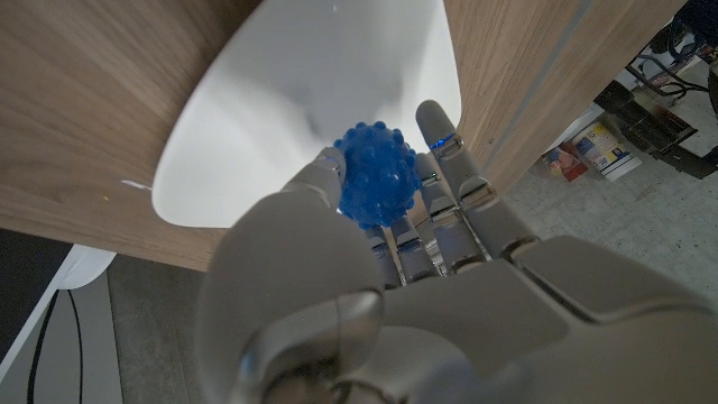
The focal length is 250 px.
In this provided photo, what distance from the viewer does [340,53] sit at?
14.0cm

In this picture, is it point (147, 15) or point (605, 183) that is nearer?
point (147, 15)

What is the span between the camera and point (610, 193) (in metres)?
0.997

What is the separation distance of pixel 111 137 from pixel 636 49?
67.4 cm

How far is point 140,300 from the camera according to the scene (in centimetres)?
106.9

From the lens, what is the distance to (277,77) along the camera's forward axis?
0.133 m

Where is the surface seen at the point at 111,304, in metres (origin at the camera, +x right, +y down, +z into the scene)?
(-1.071, 0.358, 1.071)

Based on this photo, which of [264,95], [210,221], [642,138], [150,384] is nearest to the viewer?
[264,95]

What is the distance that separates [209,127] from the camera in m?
0.132

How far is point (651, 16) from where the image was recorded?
0.332 metres

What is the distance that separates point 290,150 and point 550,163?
3.611 ft

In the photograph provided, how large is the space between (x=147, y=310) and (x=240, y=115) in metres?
1.309

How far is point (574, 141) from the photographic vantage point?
1.026 meters

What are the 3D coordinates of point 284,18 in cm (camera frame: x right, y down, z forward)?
(-3.4, -8.2, 11.3)

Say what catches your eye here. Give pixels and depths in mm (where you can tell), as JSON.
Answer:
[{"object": "blue knobbly stress ball", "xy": [378, 175]}, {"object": "white paper plate", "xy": [302, 101], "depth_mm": 153}]

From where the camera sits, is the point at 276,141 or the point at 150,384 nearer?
the point at 276,141

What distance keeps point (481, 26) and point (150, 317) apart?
139.6 cm

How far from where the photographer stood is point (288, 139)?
0.560 feet
